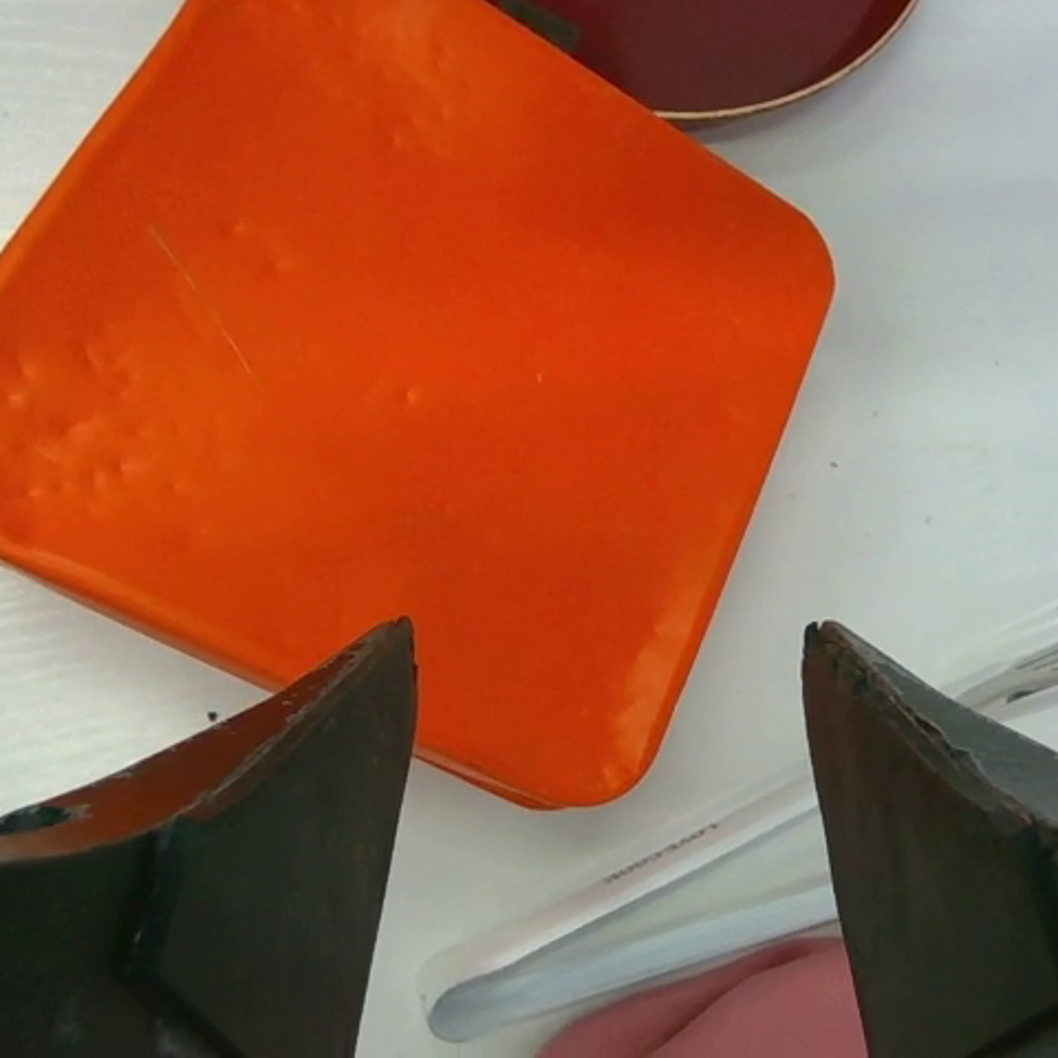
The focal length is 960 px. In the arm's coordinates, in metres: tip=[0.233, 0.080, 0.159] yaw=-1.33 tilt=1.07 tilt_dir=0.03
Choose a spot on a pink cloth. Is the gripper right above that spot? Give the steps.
Pink cloth: at (768, 1008)
Going straight down, the gripper lands at: (481, 650)
Gap right in the image ≈ 0.101 m
Gap up in the image ≈ -0.106 m
Image right, in the arm's axes = (cos(yaw), sin(yaw)) = (cos(-1.33), sin(-1.33)) = (0.238, -0.971)
Image up, in the arm's axes = (-sin(yaw), cos(yaw)) = (0.971, 0.238)
Move = gap right * image right + gap up * image up = 0.101 * (0.238, -0.971) + (-0.106) * (0.971, 0.238) = (-0.079, -0.123) m
New position = tip + move = (0.233, 0.080) + (-0.079, -0.123) = (0.154, -0.043) m
Distance to move = sqrt((-0.079)^2 + (-0.123)^2) = 0.146 m
Lined up (within 0.02 m)? 0.146 >= 0.02, so no
